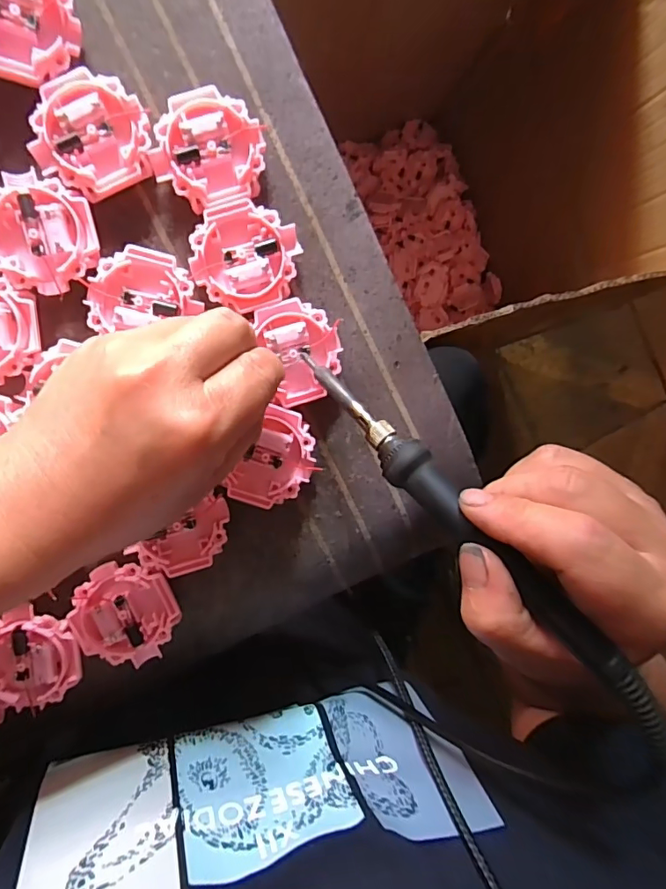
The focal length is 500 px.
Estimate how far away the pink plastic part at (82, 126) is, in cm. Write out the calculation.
Opposite edges: (87, 68), (88, 200)
Physical span ≈ 6.3 cm
Span in pixels = √((88 − 87)² + (200 − 68)²) = 132 px
Distance = focal length × physical span ÷ span in pixels = 500 × 6.3 ÷ 132 = 23.9 cm
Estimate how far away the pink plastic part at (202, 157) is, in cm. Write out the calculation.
Opposite edges: (201, 87), (201, 213)
Physical span ≈ 6.3 cm
Span in pixels = 213 − 87 = 126 px
Distance = focal length × physical span ÷ span in pixels = 500 × 6.3 ÷ 126 = 25.0 cm
